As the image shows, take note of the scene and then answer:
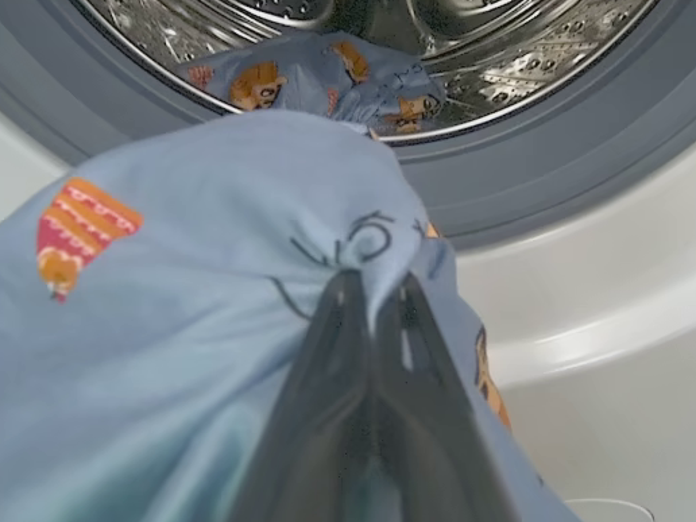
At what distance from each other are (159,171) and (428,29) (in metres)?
0.545

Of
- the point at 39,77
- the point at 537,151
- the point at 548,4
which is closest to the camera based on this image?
the point at 39,77

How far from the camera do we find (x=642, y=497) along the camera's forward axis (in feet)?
1.387

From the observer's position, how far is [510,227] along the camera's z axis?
0.937ft

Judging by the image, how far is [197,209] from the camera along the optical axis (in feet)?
0.349

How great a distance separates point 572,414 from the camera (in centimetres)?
35.1

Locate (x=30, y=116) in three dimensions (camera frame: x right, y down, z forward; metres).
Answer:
(-0.117, -0.053, 0.246)

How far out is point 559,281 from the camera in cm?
30.8

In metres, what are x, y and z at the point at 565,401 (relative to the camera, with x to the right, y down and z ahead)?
(0.110, 0.070, 0.343)

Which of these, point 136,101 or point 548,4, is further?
point 548,4

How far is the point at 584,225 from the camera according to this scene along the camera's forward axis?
0.287 metres

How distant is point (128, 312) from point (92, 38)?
0.234 meters

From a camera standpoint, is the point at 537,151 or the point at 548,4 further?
the point at 548,4

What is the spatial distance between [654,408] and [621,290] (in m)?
0.081

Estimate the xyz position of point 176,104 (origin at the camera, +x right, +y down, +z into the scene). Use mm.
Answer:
(-82, -75, 316)

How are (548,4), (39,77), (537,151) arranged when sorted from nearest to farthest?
1. (39,77)
2. (537,151)
3. (548,4)

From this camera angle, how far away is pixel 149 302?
0.333 ft

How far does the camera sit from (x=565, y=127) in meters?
0.277

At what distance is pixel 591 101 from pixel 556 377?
5.27 inches

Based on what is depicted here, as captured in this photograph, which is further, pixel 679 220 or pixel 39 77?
pixel 679 220

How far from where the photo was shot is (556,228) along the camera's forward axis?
0.942 feet

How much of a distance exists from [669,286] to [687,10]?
0.418ft
